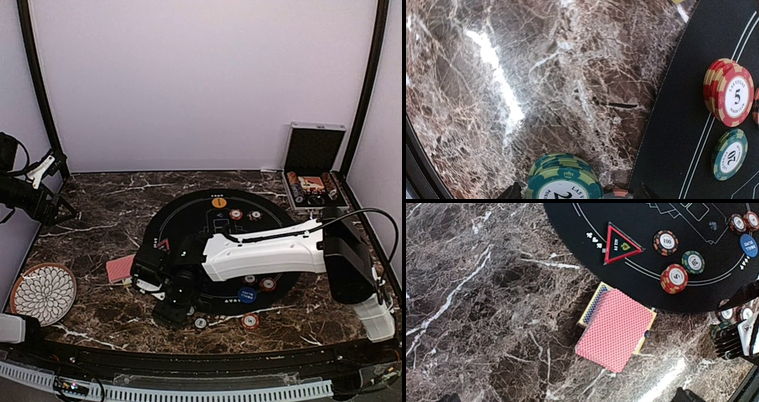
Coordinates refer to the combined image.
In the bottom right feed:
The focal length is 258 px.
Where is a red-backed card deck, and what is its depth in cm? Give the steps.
Pixel: (616, 329)
Endpoints: (599, 363), (631, 299)
Apparent span = √((631 − 599)² + (363 − 299)²) = 72 px
Actual span ≈ 9.0 cm
Distance from the camera = focal length × actual span ÷ apparent span = 258 × 9.0 ÷ 72 = 32.2 cm
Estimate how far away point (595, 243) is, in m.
0.381
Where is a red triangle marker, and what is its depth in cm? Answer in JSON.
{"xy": [619, 243], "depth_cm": 38.1}
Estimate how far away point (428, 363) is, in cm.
31.0
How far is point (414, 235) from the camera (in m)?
0.367
